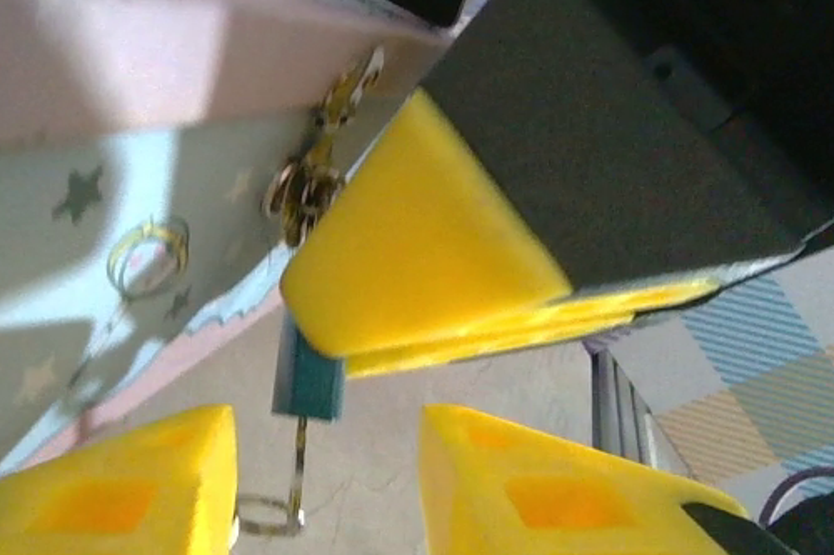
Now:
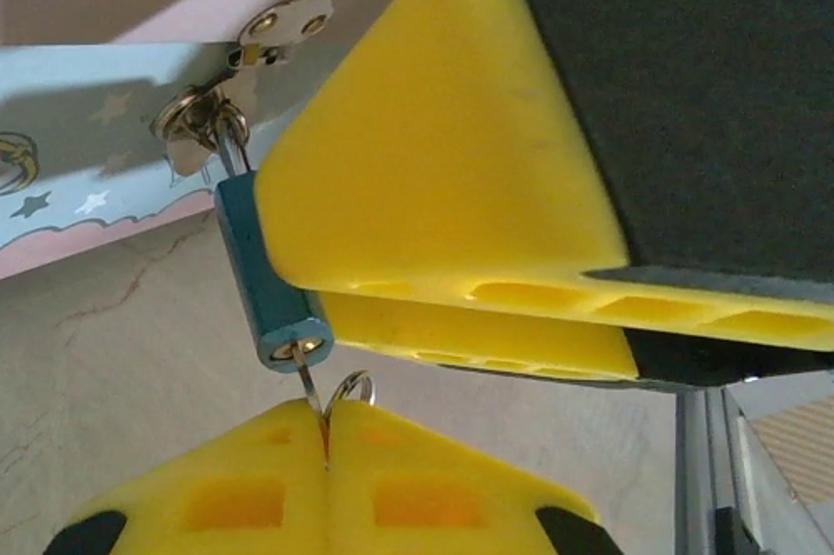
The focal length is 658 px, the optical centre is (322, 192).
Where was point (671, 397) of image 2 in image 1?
[588, 404]
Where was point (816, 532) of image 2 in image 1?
hidden
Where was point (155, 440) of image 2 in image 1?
hidden
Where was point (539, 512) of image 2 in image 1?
on the gripper
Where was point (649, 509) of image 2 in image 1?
hidden
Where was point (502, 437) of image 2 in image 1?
hidden
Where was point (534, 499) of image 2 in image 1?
on the gripper
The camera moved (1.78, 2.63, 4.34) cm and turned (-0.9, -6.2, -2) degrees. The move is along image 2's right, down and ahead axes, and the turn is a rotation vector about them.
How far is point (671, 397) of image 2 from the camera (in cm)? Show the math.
In image 1: (588, 404)
Lens distortion: small
Corrected for the turn = (588, 404) rotated by (0.9, 6.2, 2) degrees = (665, 414)
Parallax in y = 414 − 397 = 17 px
Pixels from centre = 414 − 192 = 222 px
Depth = (focal length × move down − pixels from centre × move ahead) ÷ parallax = (658 × 2.63 − 222 × 4.34) ÷ 17 = (1730.54 − 963.48) ÷ 17 = 767.06 ÷ 17 = 45.1 cm
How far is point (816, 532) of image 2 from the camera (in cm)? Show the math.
In image 1: hidden, so can't triangulate
Depth by eye ≈ 55.6 cm
